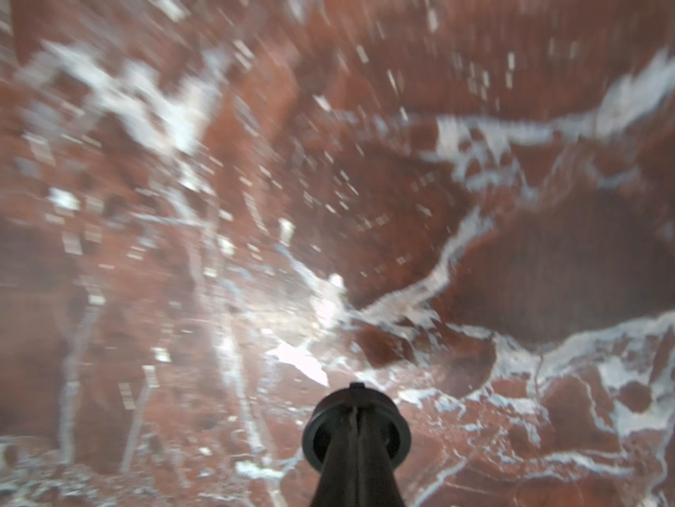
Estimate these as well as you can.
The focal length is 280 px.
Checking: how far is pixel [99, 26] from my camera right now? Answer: 121 millimetres
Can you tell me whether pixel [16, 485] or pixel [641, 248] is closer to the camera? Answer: pixel [641, 248]
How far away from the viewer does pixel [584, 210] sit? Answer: 100 millimetres
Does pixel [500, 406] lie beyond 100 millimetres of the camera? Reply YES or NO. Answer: YES
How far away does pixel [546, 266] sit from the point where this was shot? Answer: 106 millimetres
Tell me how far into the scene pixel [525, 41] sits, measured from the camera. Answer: 93 millimetres
